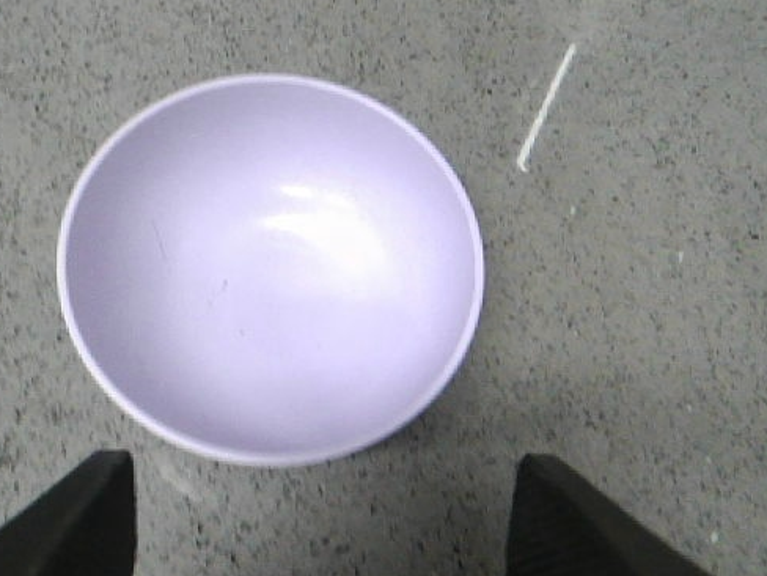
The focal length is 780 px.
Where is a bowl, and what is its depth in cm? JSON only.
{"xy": [271, 260], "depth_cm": 29.5}
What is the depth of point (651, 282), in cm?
32.1
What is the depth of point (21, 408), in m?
0.279
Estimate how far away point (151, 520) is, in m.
0.268
